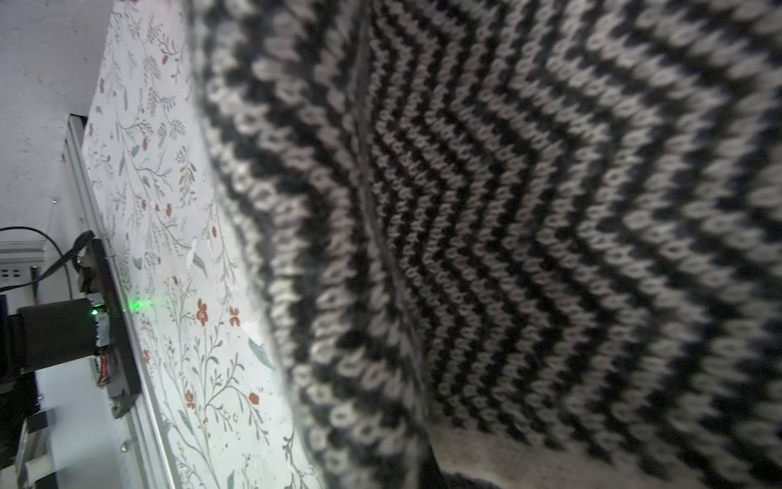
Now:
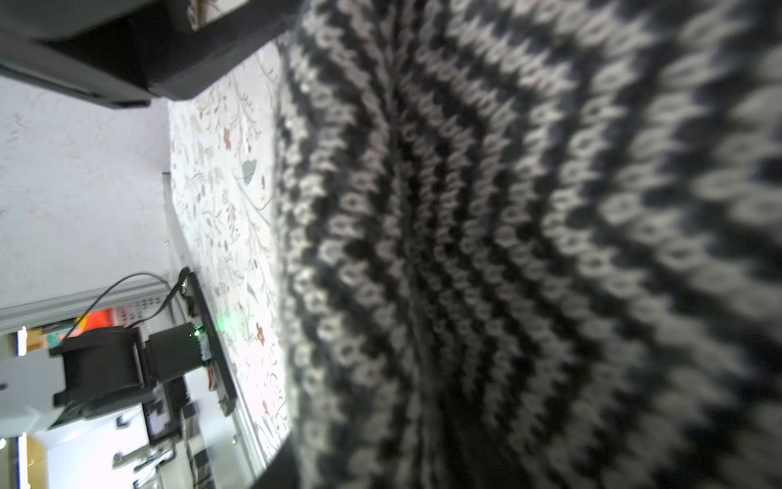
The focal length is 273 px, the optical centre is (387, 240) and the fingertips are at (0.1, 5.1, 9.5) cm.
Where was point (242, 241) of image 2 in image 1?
[199, 205]
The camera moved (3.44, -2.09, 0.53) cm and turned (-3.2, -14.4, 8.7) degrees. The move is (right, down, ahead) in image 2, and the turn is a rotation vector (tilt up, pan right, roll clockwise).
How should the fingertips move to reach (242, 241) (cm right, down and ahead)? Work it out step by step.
Match in image 1: (199, 205)
Lens distortion: small
Without the rotation = (199, 205) rotated by (3.2, 14.4, -8.7) degrees = (282, 215)
Shift in x = 282 − 242 = 40 px
Pixels from centre = 282 − 387 = -105 px
Depth = (focal length × move right − pixels from centre × move ahead) ÷ shift = (273 × 3.44 − (-105) × 0.53) ÷ 40 = (939.12 − (-55.65)) ÷ 40 = 994.77 ÷ 40 = 24.9 cm
Right of the camera = (x − centre x) × depth ÷ focal length = (242 − 387) × 24.9 ÷ 273 = -13.2 cm
Down from the camera = (y − centre y) × depth ÷ focal length = (241 − 240) × 24.9 ÷ 273 = 0.1 cm
From the fingertips = (right, down, depth) − fingertips = (-13.2, 0.1, 24.9) − (0.1, 5.1, 9.5) = (-13.3, -5.0, 15.4) cm
Between the fingers? no
